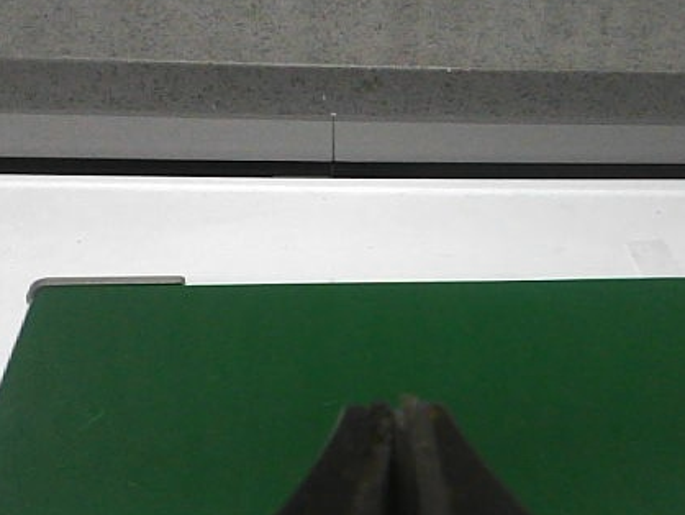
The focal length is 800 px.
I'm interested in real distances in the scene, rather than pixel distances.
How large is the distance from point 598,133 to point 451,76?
128 millimetres

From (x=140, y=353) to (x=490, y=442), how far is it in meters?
0.173

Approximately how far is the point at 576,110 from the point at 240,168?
0.254 meters

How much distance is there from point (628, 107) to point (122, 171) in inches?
14.86

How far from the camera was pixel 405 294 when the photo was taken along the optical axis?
42.7cm

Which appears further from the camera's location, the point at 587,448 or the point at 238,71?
the point at 238,71

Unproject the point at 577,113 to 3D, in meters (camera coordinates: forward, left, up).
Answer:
(0.579, -0.171, 0.104)

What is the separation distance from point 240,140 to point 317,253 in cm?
11.4

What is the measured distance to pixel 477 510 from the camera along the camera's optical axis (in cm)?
8.4

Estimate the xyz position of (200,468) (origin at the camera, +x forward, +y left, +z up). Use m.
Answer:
(0.346, 0.060, -0.090)

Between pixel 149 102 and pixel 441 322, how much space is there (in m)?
0.286

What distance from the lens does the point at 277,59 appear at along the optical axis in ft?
1.832

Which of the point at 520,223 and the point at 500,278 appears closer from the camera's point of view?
the point at 500,278

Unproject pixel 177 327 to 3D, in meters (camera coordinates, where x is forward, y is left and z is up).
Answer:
(0.409, 0.082, -0.035)

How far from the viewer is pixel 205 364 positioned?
15.39 inches

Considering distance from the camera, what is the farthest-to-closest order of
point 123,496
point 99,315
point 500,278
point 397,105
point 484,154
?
point 484,154 > point 397,105 > point 500,278 > point 99,315 > point 123,496

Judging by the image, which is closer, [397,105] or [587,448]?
[587,448]

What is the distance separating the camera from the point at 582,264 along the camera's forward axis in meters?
0.546

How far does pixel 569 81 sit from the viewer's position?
0.559 metres

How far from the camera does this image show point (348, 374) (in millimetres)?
386

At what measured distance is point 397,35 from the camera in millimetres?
589

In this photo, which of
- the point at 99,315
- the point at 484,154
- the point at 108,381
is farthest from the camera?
the point at 484,154

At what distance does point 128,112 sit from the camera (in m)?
0.583
